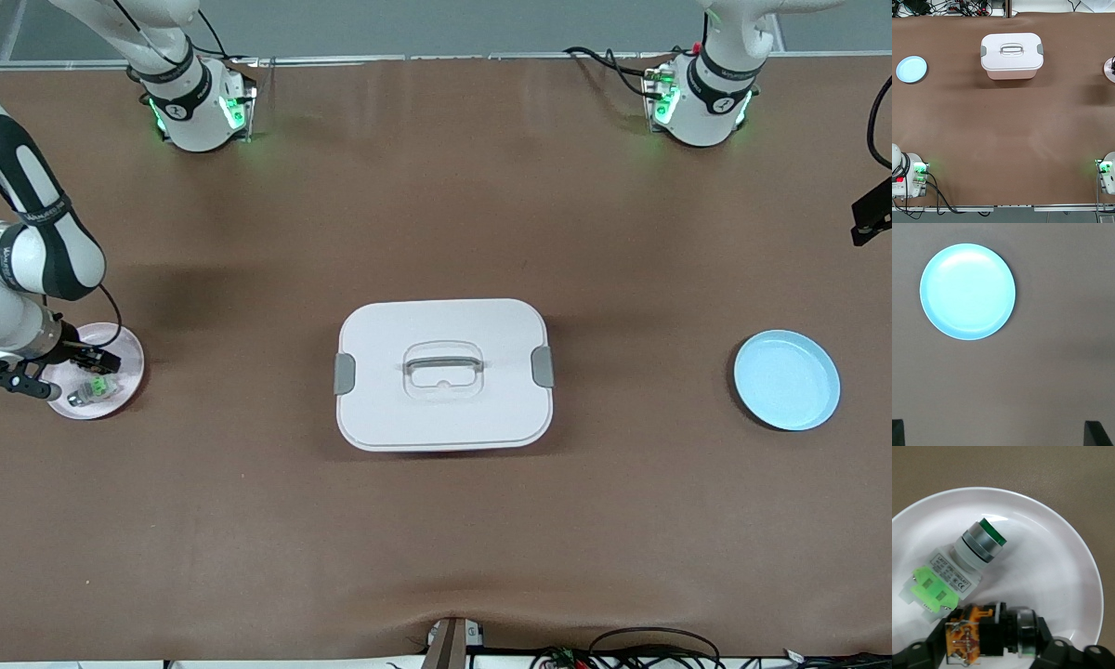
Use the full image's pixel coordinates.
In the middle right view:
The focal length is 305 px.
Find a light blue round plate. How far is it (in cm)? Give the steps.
Pixel: (968, 290)
Edges: (967, 243), (967, 340)
Span in the image = 340 - 243 = 97 px
Physical span ≈ 18.5 cm
Distance from the camera = focal length × physical span / span in the image = 305 × 18.5 / 97 = 58.2 cm
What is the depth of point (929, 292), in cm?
59.4
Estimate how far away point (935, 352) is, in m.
0.627
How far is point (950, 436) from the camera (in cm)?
66.2
